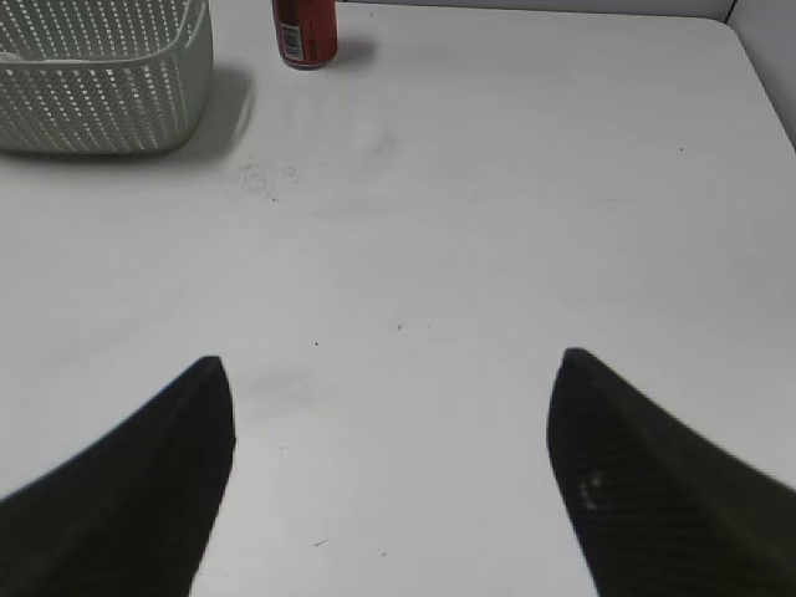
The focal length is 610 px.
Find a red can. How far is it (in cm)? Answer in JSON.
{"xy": [306, 31], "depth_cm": 53.1}
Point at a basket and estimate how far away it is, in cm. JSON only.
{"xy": [112, 86], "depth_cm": 41.1}
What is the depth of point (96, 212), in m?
0.447
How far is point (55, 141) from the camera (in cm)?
45.7
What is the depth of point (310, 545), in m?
0.299
